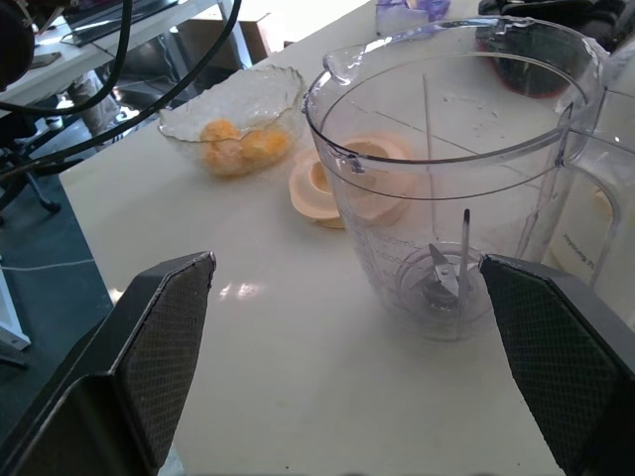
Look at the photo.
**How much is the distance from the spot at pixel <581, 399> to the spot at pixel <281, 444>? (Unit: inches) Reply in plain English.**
~9.2 in

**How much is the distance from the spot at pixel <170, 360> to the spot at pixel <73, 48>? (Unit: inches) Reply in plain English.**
~55.2 in

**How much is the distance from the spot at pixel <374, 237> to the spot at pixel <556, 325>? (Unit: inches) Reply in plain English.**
~4.9 in

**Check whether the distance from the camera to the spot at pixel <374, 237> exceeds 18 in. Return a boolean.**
False

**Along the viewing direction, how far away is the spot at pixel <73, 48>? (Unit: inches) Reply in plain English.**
45.1 in from the camera.

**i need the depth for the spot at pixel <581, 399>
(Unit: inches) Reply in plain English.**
The camera is 2.5 in from the spot at pixel <581, 399>.

